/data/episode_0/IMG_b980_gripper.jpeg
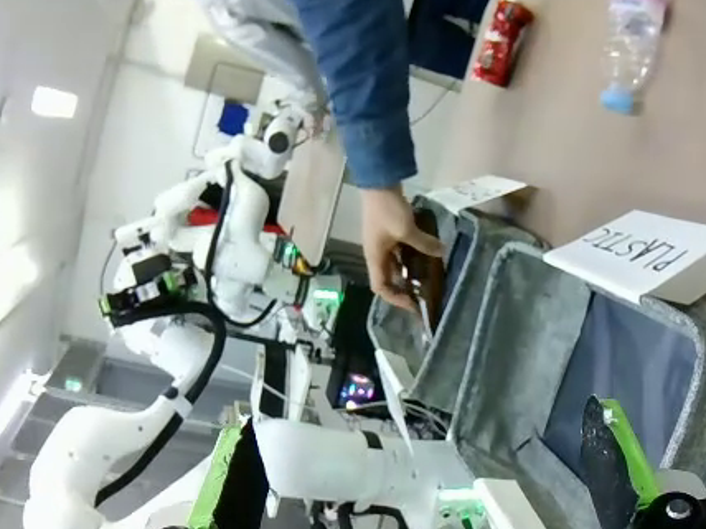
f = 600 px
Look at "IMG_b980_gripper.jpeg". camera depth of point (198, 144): 6.1 m.
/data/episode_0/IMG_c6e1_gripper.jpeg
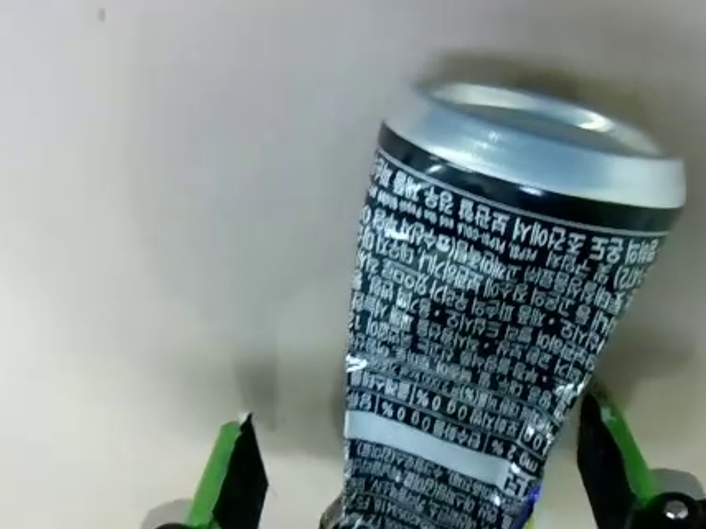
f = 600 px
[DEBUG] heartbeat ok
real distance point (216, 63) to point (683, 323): 0.1 m.
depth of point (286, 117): 0.1 m.
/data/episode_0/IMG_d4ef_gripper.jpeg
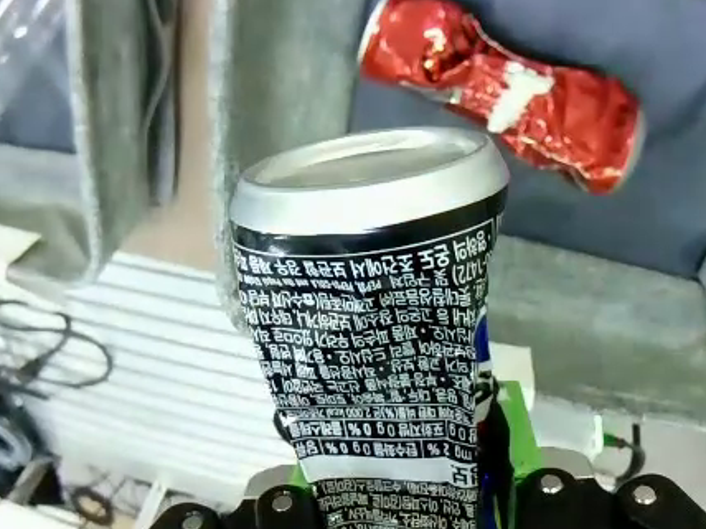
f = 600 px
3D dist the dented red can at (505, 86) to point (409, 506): 0.2 m.
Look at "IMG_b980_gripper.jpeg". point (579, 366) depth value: 0.5 m.
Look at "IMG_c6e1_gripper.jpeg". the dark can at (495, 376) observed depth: 0.1 m.
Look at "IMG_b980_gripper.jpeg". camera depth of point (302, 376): 2.1 m.
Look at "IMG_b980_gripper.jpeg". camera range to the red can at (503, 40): 0.8 m.
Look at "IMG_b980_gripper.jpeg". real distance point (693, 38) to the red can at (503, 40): 0.3 m.
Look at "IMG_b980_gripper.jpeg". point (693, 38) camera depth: 0.5 m.
